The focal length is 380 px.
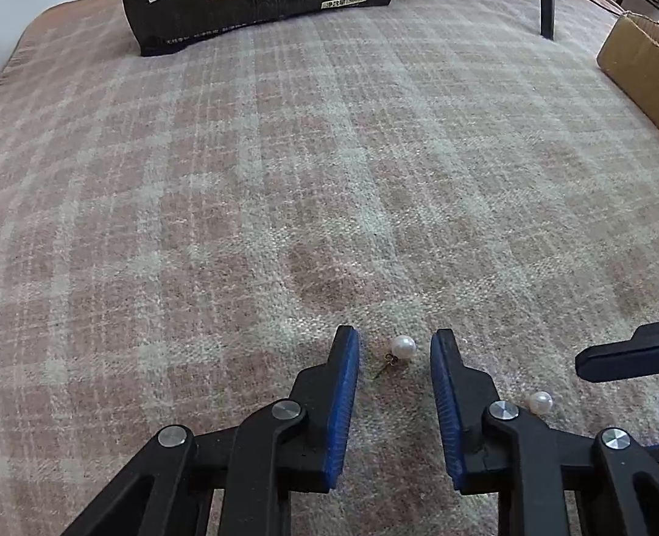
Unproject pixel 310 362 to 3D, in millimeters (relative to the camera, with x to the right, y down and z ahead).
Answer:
(-7, 32, 127)

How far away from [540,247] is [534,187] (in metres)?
0.04

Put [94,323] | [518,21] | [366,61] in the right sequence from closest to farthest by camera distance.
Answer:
[94,323] → [366,61] → [518,21]

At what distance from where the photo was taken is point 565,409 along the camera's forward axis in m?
0.12

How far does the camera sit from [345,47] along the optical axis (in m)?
0.23

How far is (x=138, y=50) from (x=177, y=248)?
0.692 ft

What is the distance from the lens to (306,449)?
7.2cm

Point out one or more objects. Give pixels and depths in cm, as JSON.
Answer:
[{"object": "checked pink blanket", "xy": [207, 200], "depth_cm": 16.0}]

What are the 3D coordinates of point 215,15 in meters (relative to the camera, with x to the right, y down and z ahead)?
(-0.096, -0.188, 0.231)

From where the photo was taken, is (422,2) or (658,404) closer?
(658,404)

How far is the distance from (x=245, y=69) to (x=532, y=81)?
204mm

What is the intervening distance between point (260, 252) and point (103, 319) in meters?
0.07

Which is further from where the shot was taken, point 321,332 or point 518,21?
point 518,21

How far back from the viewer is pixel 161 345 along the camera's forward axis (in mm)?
128

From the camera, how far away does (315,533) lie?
0.10 m

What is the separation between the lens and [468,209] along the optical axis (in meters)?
0.16

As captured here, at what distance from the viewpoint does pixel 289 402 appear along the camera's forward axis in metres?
0.08

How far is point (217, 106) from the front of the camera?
194 mm
